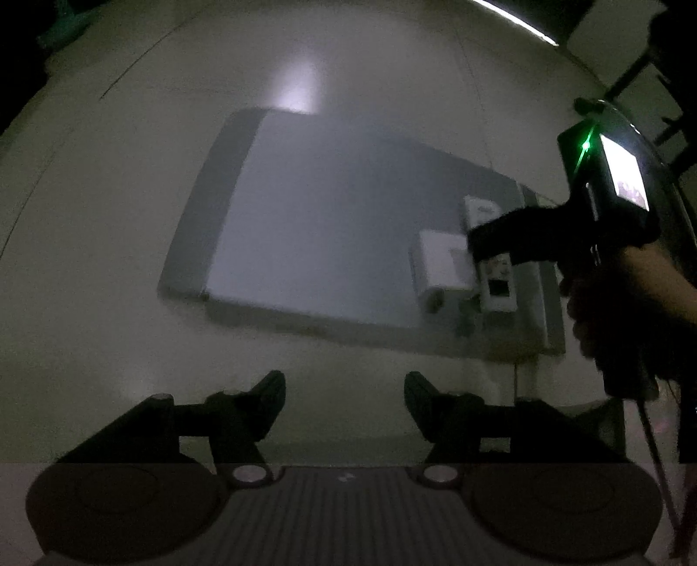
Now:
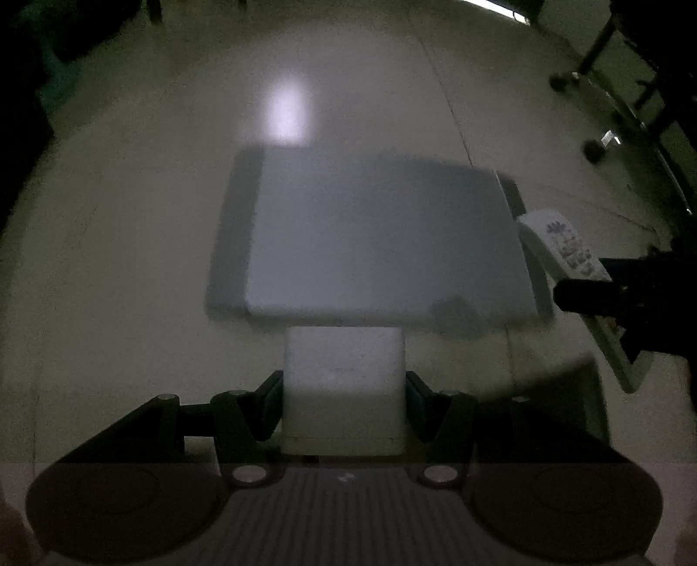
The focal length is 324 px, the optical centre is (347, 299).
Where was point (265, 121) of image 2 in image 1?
[271, 81]
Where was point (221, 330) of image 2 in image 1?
[172, 310]
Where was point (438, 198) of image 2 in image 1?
[451, 196]
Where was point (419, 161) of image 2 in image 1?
[435, 152]
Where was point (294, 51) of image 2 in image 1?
[317, 19]
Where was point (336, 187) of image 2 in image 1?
[337, 163]
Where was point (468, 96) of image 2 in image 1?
[496, 98]
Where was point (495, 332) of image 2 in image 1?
[492, 359]
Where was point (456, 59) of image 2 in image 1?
[488, 60]
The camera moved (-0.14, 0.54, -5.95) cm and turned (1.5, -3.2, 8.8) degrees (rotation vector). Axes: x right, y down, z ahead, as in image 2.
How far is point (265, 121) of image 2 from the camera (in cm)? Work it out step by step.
Match in image 1: (271, 81)
Lens distortion: too large to triangulate
Depth by eye ~ 42.3 cm
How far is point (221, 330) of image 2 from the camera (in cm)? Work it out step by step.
Match in image 1: (172, 310)
Lens distortion: too large to triangulate
Depth by eye ~ 31.3 cm
